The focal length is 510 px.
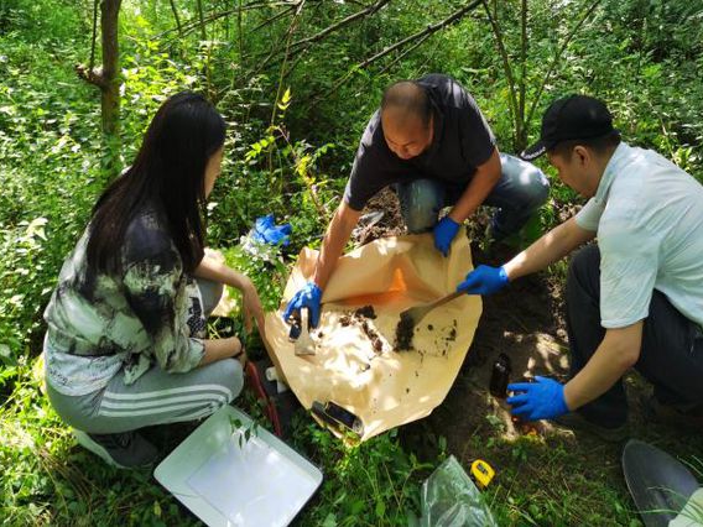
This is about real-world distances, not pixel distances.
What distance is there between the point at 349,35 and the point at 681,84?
2517 millimetres

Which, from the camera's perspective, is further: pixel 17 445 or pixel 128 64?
pixel 128 64

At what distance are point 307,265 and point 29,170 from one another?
5.43 feet

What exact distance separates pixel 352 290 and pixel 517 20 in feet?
12.4

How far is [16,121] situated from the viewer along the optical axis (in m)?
3.09

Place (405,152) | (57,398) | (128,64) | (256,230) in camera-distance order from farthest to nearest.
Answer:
(128,64)
(256,230)
(405,152)
(57,398)

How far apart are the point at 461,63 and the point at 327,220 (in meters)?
2.21

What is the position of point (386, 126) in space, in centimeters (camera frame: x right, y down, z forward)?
(15, -58, 216)

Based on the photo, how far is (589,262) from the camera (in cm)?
217

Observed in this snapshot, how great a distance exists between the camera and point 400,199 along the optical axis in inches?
111

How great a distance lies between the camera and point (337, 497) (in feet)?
6.27

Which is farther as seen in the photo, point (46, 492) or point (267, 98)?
point (267, 98)

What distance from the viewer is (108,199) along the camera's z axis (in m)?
1.74

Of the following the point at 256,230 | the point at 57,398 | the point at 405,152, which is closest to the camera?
the point at 57,398

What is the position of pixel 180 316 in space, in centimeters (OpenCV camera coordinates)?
(-62, 19, 182)

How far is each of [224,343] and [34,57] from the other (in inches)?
131

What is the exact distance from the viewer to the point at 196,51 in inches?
147

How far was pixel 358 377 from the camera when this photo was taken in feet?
7.78

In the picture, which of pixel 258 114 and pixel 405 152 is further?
pixel 258 114

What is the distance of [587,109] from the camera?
1796 millimetres

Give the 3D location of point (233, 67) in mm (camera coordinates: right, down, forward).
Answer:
(-809, -1341, 3461)

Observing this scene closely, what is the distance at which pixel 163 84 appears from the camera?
2.72 meters

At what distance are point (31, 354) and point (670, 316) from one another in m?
2.87
